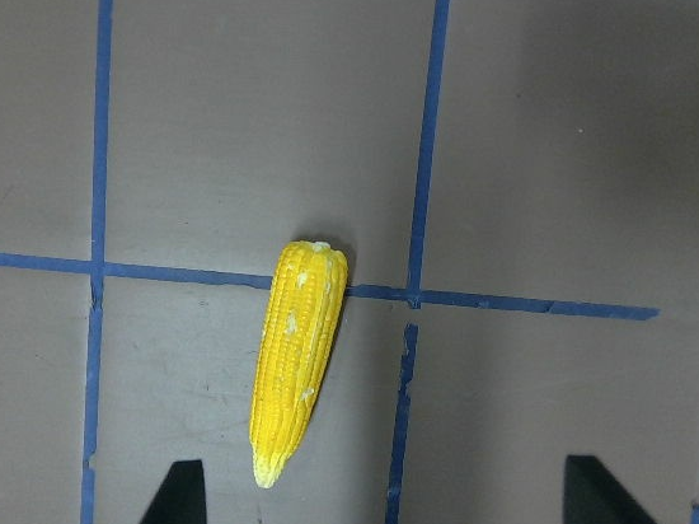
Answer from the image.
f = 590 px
> Could you estimate how far the spot at (28, 122) is from the camera? Answer in cm.
Estimated at 42.8cm.
> Camera-to-spot at (384, 505) range? Answer in cm.
Maybe 46.7cm.
> Estimate the distance from the camera to the spot at (298, 509). Answer in cm.
It's 46.7cm away.
